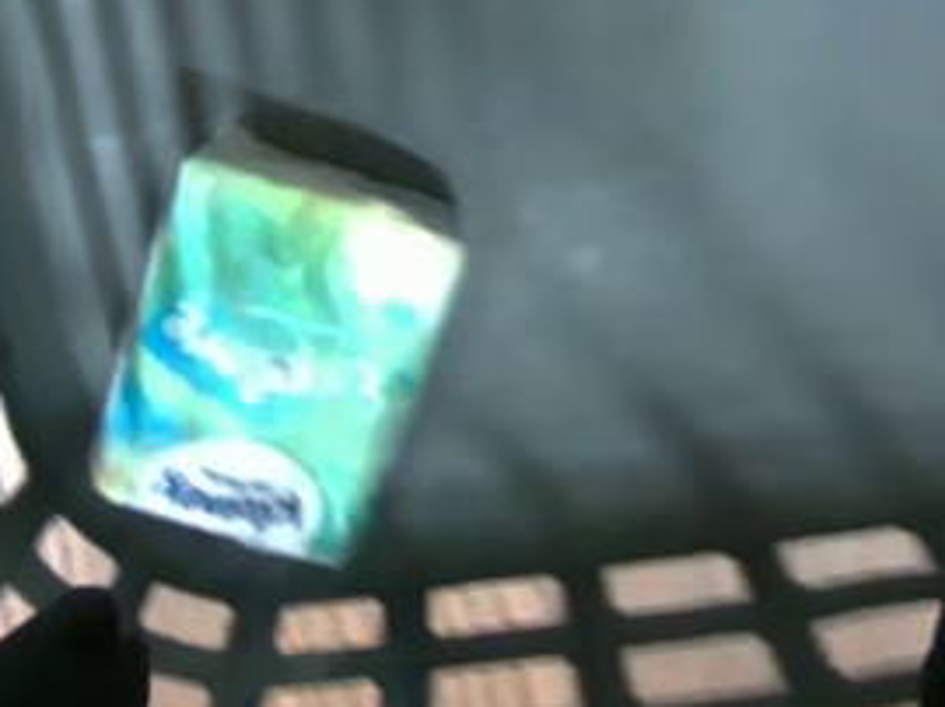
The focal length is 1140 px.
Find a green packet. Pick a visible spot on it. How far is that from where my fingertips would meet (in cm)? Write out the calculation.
Where the fingertips would meet: at (461, 655), depth ≈ 9.5 cm
Green packet: at (302, 278), depth ≈ 20.5 cm
Ahead = object depth - fingertip depth = 20.5 - 9.5 = 11.0 cm
Right of the fingertips ≈ -3.0 cm
Down from the fingertips ≈ -2.9 cm
Total distance = √(ahead² + right² + down²) = √(11.0² + (-3.0)² + (-2.9)²) = 11.8 cm
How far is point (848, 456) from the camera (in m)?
0.241
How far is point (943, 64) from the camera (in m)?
0.221
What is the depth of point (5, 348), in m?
0.218
